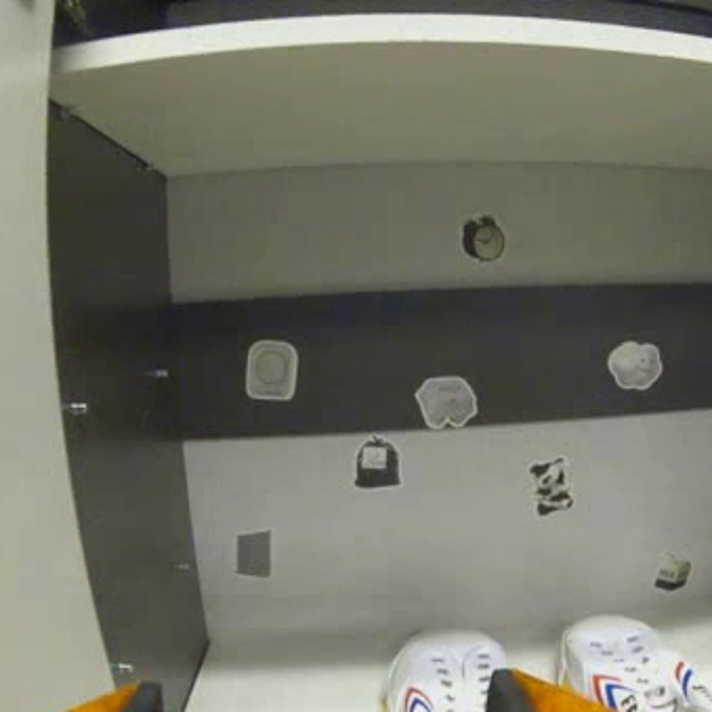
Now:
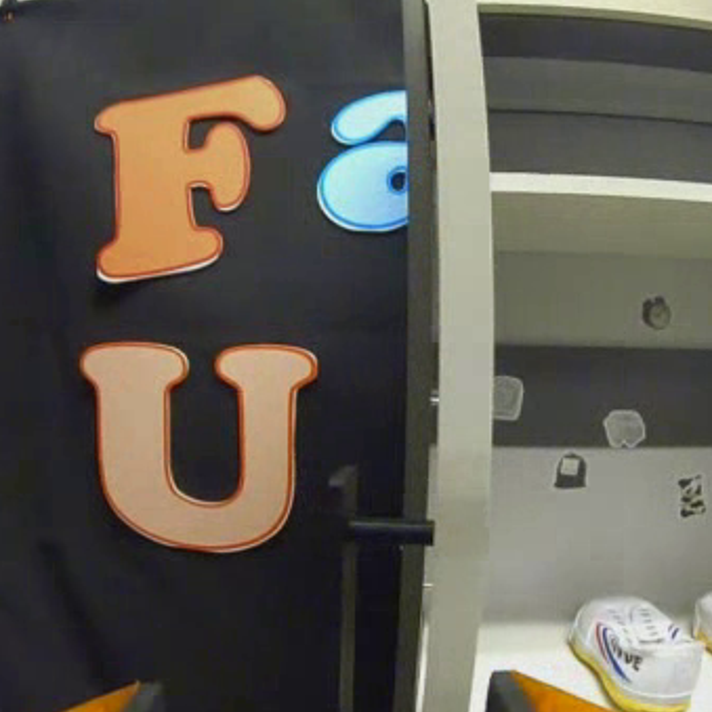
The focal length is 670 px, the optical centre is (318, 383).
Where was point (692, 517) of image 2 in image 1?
[552, 514]
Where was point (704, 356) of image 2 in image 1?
[556, 295]
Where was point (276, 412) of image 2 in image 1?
hidden
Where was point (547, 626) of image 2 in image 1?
[356, 675]
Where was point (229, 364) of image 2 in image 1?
out of view
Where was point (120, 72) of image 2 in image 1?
out of view
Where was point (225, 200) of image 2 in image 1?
out of view
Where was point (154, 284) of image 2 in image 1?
out of view
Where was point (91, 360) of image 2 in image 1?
out of view
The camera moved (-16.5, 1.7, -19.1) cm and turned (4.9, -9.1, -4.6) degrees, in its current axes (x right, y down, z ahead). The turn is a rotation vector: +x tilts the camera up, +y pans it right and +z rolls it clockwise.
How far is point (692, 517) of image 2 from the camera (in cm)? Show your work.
Match in image 1: (552, 514)
Lens distortion: too large to triangulate
Depth by eye ~ 70.4 cm
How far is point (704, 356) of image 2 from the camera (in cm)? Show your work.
Match in image 1: (556, 295)
Lens distortion: too large to triangulate
Depth by eye ~ 69.9 cm
